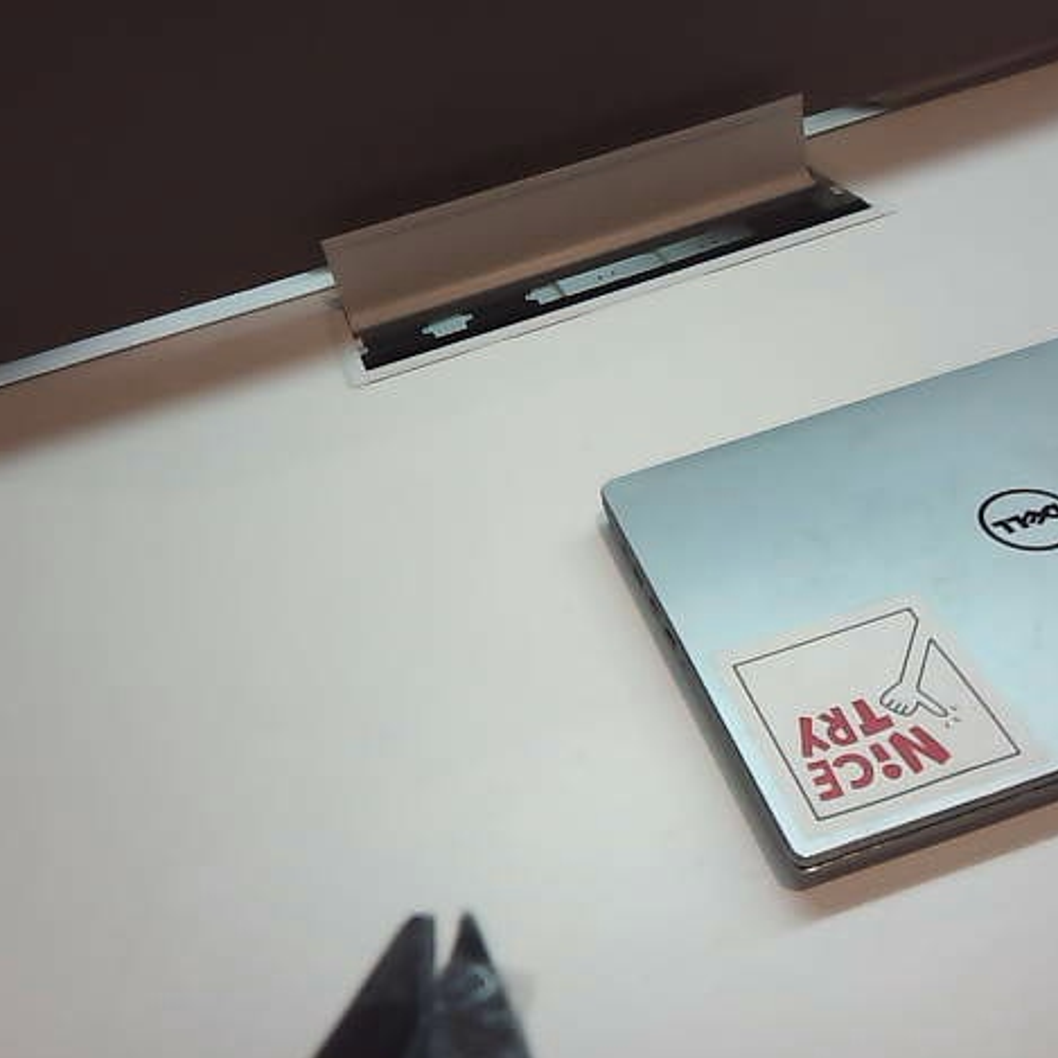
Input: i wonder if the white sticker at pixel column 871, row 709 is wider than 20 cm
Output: No
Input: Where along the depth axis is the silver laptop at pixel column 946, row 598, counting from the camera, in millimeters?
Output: Around 419 mm
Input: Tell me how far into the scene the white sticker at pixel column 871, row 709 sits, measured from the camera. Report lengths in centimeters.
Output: Around 38.6 cm
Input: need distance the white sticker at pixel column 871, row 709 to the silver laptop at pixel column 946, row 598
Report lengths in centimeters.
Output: Around 6.6 cm
